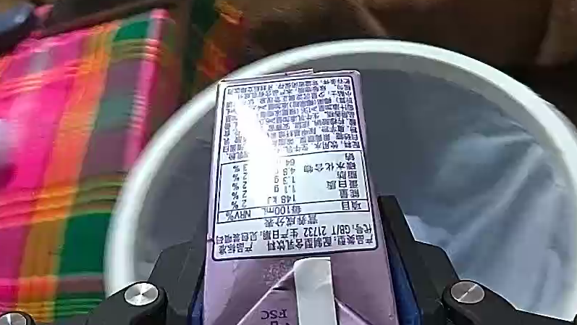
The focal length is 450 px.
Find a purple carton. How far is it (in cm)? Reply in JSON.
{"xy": [297, 281], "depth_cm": 7.6}
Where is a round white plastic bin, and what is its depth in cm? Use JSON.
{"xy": [510, 199], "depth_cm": 23.2}
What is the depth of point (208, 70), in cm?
42.2
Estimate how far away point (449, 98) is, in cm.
26.2
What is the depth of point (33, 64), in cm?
35.7
